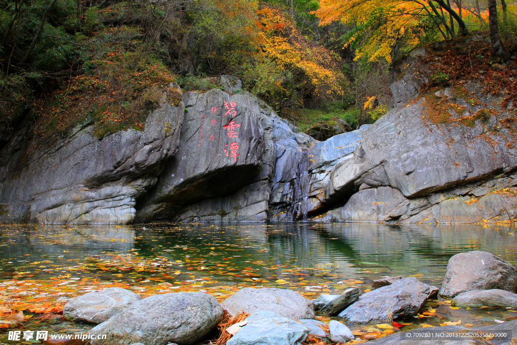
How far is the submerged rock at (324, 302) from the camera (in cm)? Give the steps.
Endpoints: (315, 310), (338, 294)
Physical size ≈ 30.9 cm
Apparent size = √((338 - 315)² + (310 - 294)²) = 28 px
Focal length ≈ 330 px
Distance from the camera = focal length · physical size / apparent size = 330 · 30.9 / 28 = 364.2 cm
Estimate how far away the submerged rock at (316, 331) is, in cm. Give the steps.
Endpoints: (299, 321), (329, 334)
Physical size ≈ 28.3 cm
Apparent size = √((329 - 299)² + (334 - 321)²) = 33 px
Distance from the camera = focal length · physical size / apparent size = 330 · 28.3 / 33 = 283.0 cm
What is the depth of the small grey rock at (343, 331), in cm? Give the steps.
Endpoints: (329, 332), (352, 332)
Physical size ≈ 18.9 cm
Apparent size = 352 - 329 = 23 px
Distance from the camera = focal length · physical size / apparent size = 330 · 18.9 / 23 = 271.2 cm
